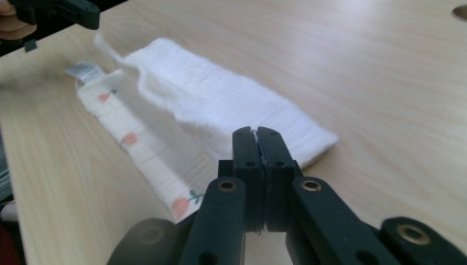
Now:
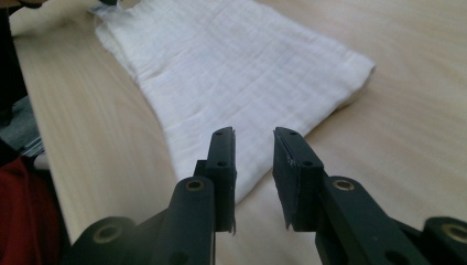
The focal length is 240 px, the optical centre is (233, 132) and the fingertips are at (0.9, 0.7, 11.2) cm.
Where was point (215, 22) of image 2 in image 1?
[202, 86]
